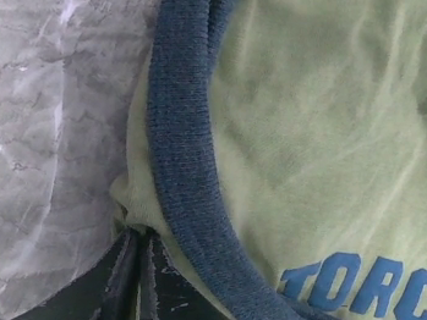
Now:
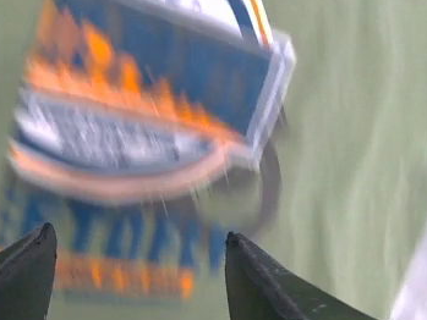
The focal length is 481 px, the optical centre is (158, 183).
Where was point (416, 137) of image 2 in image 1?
out of view
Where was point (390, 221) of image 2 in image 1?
out of view
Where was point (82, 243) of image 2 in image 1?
out of view
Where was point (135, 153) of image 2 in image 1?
out of view
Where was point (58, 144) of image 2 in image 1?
out of view
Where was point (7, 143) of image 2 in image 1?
out of view
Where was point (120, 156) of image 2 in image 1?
out of view
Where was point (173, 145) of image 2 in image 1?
out of view
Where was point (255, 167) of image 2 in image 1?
out of view
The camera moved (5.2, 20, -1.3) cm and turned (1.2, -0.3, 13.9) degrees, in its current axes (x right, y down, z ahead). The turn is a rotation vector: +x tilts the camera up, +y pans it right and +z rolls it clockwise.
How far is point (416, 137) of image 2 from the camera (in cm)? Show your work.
Same point in image 1: out of view, so can't triangulate
Depth by eye ≈ 30.7 cm
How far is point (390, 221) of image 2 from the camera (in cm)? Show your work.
Same point in image 1: out of view, so can't triangulate
Depth by eye ≈ 31.7 cm
